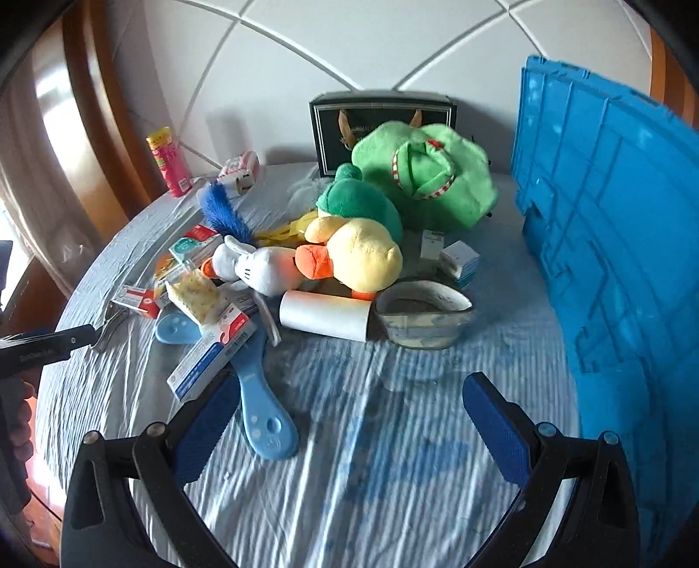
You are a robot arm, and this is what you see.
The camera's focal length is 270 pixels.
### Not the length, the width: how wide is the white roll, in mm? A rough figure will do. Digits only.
42

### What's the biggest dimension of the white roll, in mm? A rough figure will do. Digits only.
95

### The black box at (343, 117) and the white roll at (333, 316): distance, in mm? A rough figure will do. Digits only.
368

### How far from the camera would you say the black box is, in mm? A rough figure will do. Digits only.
408

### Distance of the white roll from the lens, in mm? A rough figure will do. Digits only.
275

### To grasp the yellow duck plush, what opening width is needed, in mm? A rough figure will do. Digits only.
70

